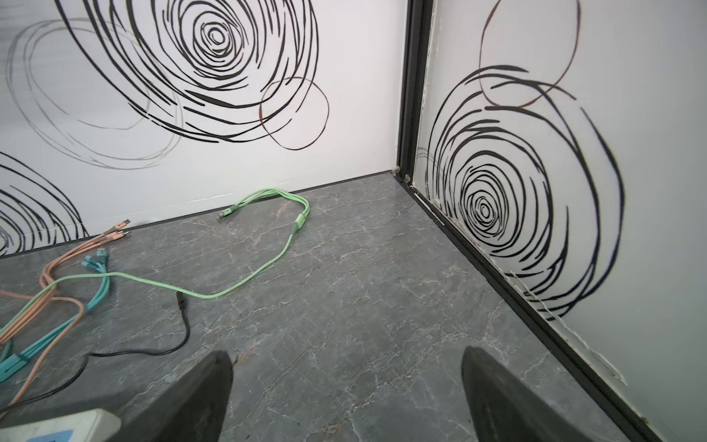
<question>what's the in-plane offset to the small white power strip from the tool tip's line
Options: right: 19 cm / up: 13 cm | left: 19 cm / down: 13 cm | right: 19 cm / down: 13 cm | left: 19 cm / up: 13 cm</question>
<answer>left: 19 cm / down: 13 cm</answer>
<question>remaining gripper advance to the small white power strip?
Options: 4 cm | 6 cm</question>
<answer>4 cm</answer>
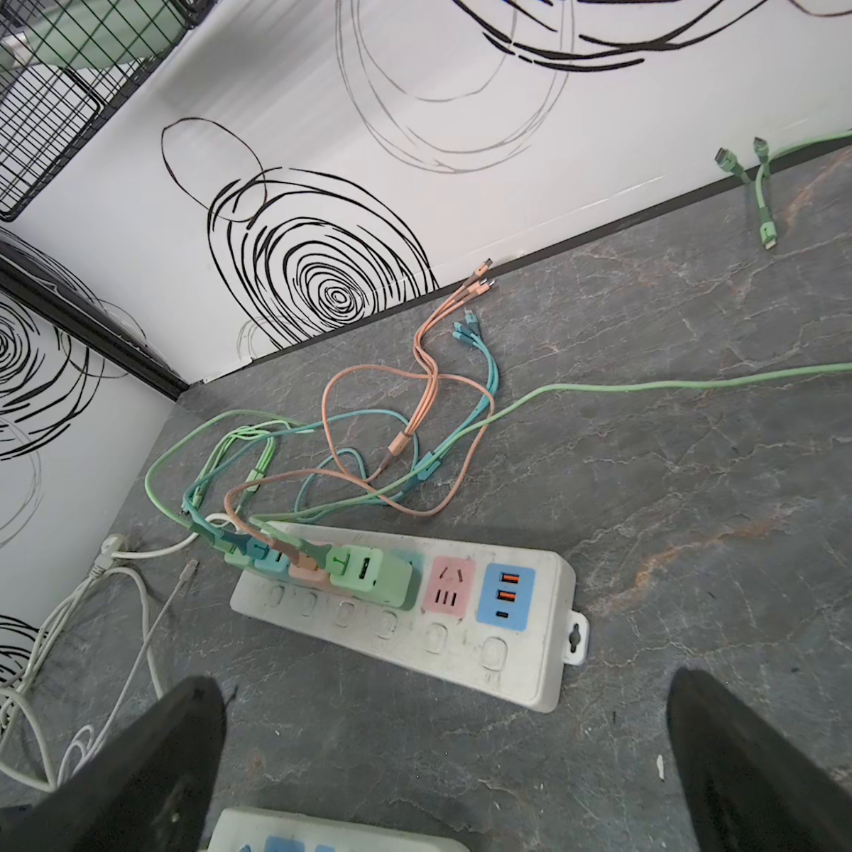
<question>remaining gripper advance to the short power strip located at <484, 628>?
Options: 30 cm | 14 cm | 64 cm</question>
<answer>14 cm</answer>
